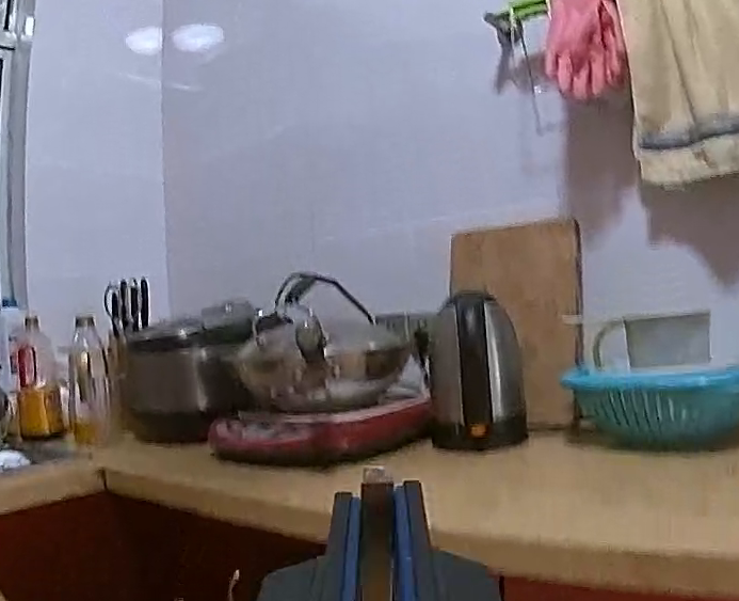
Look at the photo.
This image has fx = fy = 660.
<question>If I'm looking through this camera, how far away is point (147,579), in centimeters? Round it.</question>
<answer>Maybe 98 cm.</answer>
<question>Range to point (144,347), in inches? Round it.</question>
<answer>It's 47 in away.</answer>
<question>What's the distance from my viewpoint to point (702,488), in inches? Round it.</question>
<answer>24 in, roughly.</answer>
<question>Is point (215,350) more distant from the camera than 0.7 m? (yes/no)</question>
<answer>yes</answer>
